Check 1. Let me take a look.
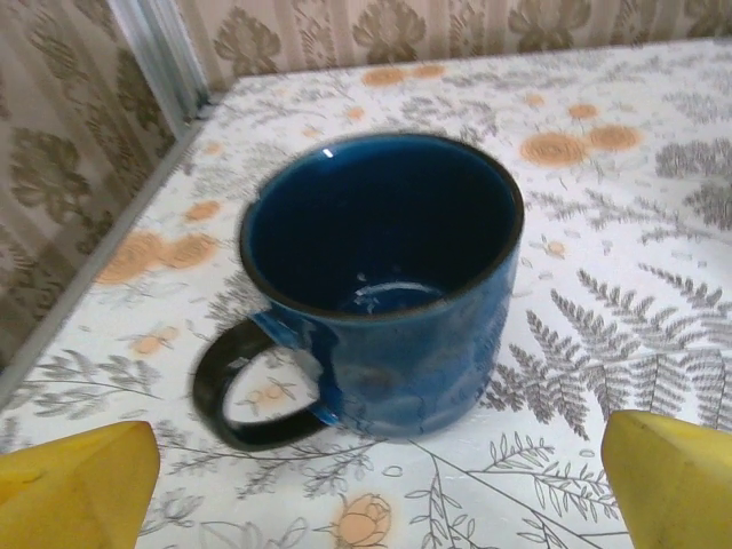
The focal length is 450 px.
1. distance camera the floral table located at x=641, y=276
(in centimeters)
21.4 centimeters
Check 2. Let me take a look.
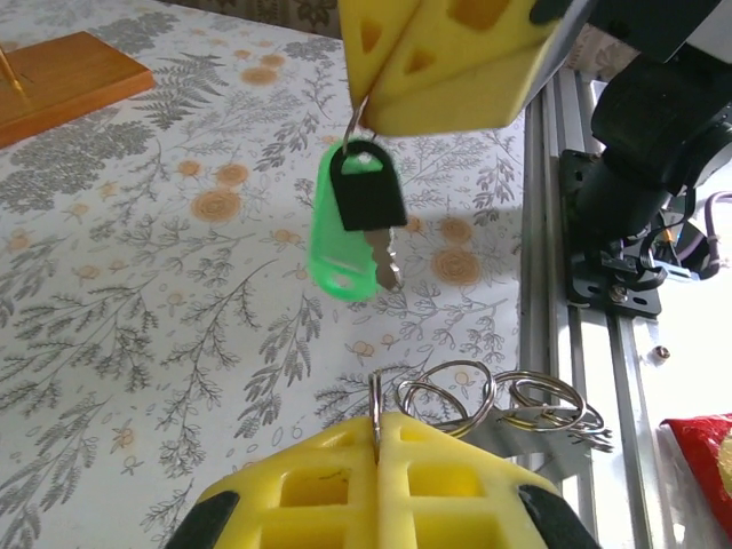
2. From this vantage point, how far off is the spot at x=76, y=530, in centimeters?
21.7 centimeters
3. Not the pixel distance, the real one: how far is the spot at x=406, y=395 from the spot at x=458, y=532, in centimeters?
21.6 centimeters
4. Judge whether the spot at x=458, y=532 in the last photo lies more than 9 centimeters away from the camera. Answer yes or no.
no
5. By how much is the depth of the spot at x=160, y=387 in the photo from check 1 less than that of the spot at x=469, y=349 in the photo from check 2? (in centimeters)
9.9 centimeters
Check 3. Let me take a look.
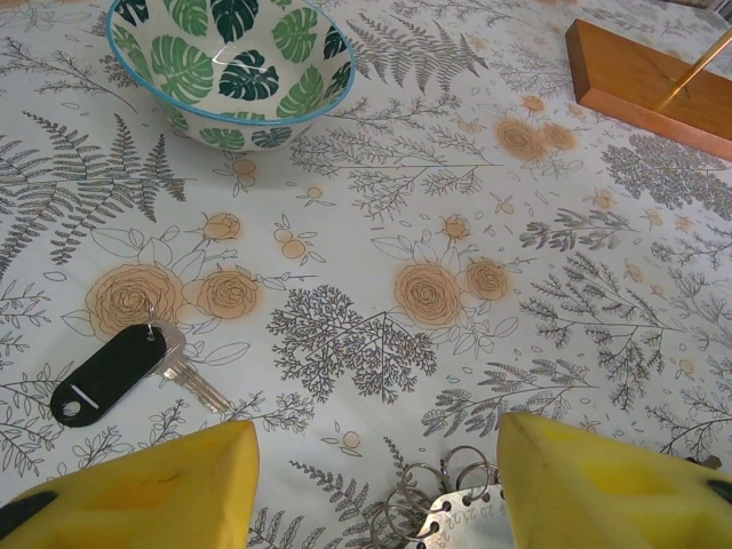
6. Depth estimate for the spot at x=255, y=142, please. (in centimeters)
22.8 centimeters
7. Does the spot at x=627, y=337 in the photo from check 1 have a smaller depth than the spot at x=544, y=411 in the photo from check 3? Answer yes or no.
yes
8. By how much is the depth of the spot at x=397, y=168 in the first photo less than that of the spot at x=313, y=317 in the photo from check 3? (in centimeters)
5.5 centimeters
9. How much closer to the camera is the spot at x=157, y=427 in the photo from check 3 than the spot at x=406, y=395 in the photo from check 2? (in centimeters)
9.2 centimeters
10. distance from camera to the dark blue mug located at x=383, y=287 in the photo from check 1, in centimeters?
21.3 centimeters
